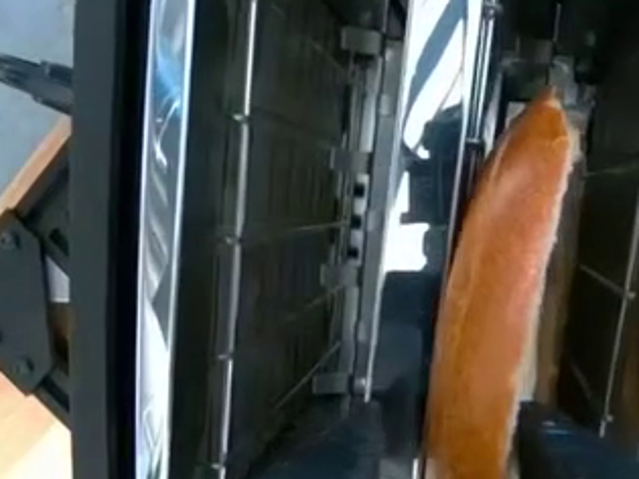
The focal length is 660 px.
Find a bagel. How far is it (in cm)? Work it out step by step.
Position in the image: (491, 346)
Opposite edges: (432, 351), (530, 364)
Span in the image = √((530 − 432)² + (364 − 351)²) = 99 px
Real span ≈ 1.5 cm
Depth = focal length × real span / span in the image = 660 × 1.5 / 99 = 10.0 cm
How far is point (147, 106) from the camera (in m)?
0.11
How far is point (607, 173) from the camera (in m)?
0.13
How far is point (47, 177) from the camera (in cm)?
28.1
